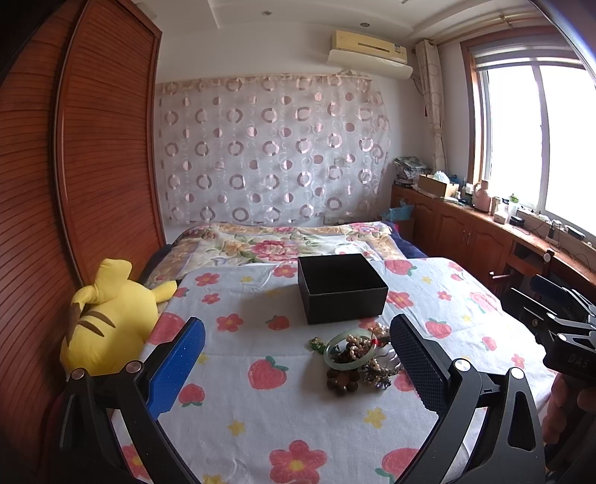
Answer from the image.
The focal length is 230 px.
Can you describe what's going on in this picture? A gripper's jaws reach over a surface covered in a white cloth with a fruit and flower print, where a black box sits near a small pile of bracelets and beads. Behind it is a bed with a floral cover, with a reddish-brown wardrobe on the left and a bright window above wooden cabinets on the right. A yellow plush toy rests beside the wardrobe.
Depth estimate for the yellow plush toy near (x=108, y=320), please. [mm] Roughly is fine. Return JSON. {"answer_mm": 429}
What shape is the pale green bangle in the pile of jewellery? It is a round ring.
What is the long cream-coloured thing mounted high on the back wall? An air conditioner
